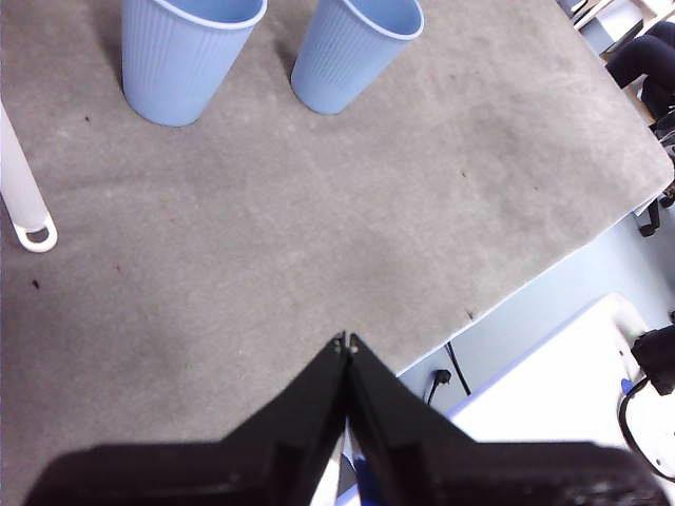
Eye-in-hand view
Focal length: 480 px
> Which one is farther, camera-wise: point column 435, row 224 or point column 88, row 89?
point column 435, row 224
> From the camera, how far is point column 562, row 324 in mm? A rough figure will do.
506mm
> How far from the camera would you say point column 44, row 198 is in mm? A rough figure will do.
285mm
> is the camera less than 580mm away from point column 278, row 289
yes
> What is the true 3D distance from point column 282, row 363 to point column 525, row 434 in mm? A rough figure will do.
224mm
